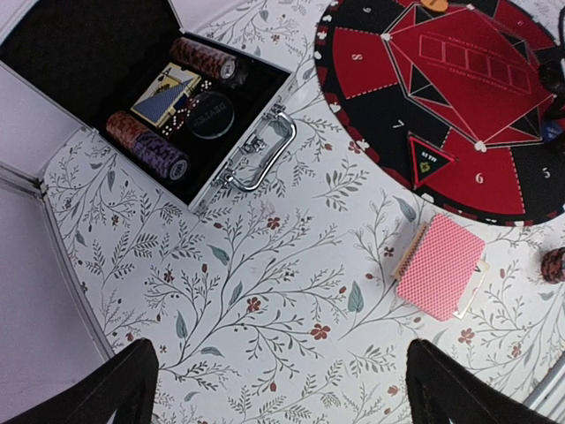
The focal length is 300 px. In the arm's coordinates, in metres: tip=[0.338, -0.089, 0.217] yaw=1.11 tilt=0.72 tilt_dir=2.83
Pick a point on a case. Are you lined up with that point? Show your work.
Case: at (91, 55)
Where the gripper would land if it went straight down: (309, 310)
Gap right in the picture ≈ -0.243 m
Gap up in the picture ≈ 0.280 m
Picture right, in the arm's axes = (cos(yaw), sin(yaw)) = (cos(1.11), sin(1.11)) = (0.445, 0.896)
Picture up, in the arm's axes = (-sin(yaw), cos(yaw)) = (-0.896, 0.445)
Move = gap right · picture right + gap up · picture up = -0.243 · (0.445, 0.896) + 0.280 · (-0.896, 0.445) = (-0.359, -0.093) m
Goal = tip + move = (0.338, -0.089) + (-0.359, -0.093) = (-0.021, -0.182) m
Distance to move = √((-0.359)² + (-0.093)²) = 0.371 m
Lined up (within 0.02 m)? 0.371 ≥ 0.02, so no
